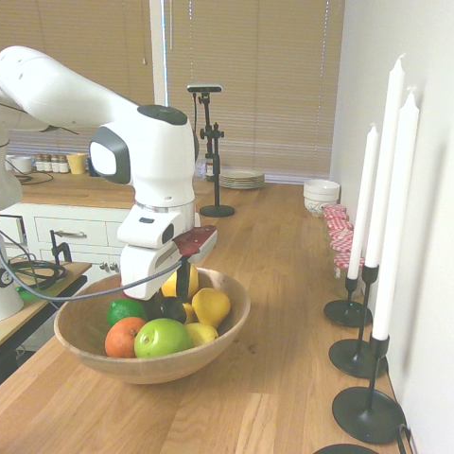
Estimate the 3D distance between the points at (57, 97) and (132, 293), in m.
0.377
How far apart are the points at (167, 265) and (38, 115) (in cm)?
36.3
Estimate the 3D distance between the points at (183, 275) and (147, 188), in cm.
19.9
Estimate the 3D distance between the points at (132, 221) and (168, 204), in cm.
5.5
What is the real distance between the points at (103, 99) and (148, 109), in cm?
23.1
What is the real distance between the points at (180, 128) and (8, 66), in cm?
37.8
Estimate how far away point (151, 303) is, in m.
0.569
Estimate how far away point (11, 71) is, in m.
0.633
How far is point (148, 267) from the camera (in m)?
0.506
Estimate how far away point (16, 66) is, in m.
0.632
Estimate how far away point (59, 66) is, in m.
0.647
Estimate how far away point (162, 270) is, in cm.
55.8
